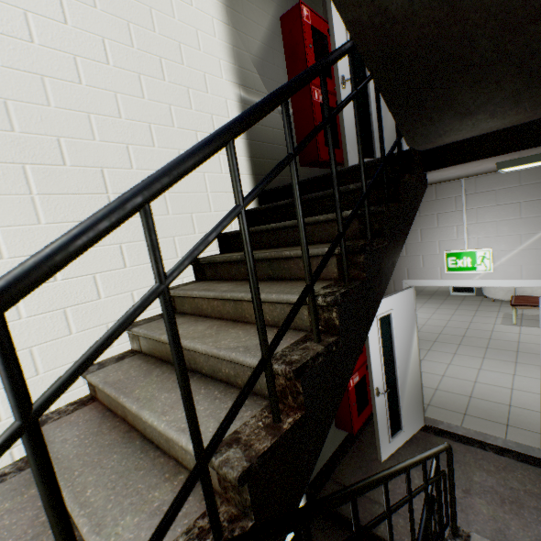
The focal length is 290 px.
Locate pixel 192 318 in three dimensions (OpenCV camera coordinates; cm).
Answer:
(-51, 32, 192)

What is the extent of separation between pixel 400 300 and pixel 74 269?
3.46 m

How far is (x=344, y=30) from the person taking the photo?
305cm

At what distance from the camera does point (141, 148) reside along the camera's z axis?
217 centimetres

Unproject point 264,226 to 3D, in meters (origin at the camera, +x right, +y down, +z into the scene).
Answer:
(-0.04, -0.32, 2.18)

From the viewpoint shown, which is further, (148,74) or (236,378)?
(148,74)

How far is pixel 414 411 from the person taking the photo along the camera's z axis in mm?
3980

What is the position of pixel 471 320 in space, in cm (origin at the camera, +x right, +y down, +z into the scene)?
(530, 133, 751)

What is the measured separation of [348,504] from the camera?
3.16 metres

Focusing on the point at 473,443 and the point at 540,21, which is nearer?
the point at 540,21

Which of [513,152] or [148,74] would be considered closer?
[513,152]

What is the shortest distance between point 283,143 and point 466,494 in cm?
433

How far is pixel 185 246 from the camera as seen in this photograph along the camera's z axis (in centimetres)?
240

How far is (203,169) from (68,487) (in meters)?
2.21

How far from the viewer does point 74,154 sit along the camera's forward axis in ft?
6.13

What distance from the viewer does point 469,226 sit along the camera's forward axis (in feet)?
10.9

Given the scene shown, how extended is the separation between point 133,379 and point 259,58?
10.5 ft

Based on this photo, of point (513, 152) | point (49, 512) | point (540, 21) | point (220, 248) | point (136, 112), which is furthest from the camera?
point (220, 248)

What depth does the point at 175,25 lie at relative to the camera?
240cm

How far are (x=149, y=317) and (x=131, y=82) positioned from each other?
5.47 feet

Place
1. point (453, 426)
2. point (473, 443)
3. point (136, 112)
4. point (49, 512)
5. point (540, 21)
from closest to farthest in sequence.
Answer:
point (49, 512) → point (540, 21) → point (136, 112) → point (473, 443) → point (453, 426)

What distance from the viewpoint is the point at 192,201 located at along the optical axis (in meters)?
2.46

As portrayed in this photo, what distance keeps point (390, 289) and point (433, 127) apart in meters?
2.73
